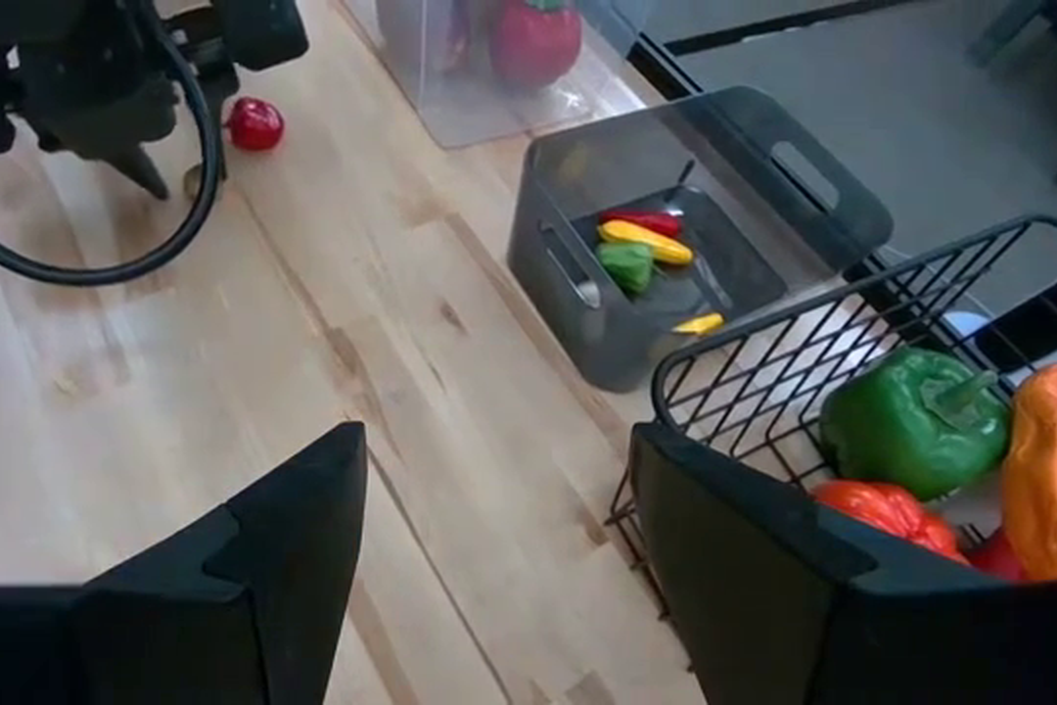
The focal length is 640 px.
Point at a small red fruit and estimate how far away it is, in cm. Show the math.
Pixel: (255, 120)
Edges: (245, 149), (266, 102)
Size in the image = √((266 − 245)² + (149 − 102)²) = 51 px
True size ≈ 3.3 cm
Distance from the camera = focal length × true size / size in the image = 640 × 3.3 / 51 = 41.4 cm
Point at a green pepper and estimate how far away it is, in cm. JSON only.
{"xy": [913, 420], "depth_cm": 30.9}
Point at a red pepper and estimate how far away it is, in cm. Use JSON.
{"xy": [873, 502], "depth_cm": 29.5}
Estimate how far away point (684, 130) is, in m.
0.418
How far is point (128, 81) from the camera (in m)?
0.263
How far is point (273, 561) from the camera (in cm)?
6.2
